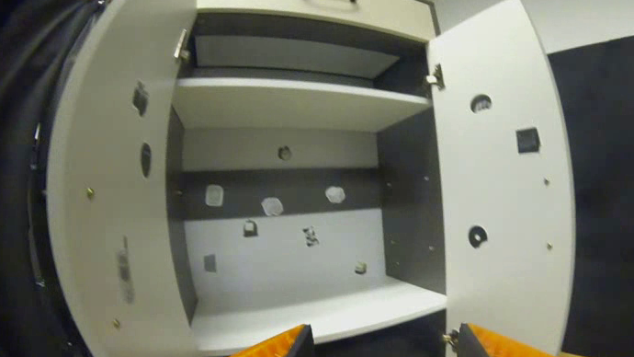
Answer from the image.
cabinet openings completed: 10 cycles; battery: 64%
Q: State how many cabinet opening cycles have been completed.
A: 10 cabinet opening cycles have been completed.
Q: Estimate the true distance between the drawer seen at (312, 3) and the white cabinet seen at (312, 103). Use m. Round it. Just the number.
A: 0.22
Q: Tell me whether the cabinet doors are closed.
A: No, they're open.
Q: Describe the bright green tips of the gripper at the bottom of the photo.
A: The gripper tips at the bottom are orange, not green.
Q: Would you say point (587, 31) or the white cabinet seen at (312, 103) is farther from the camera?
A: point (587, 31)
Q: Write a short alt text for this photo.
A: An open white cabinet with dark inner sides and small stickers on its doors and back panel, seen from above a gripper.
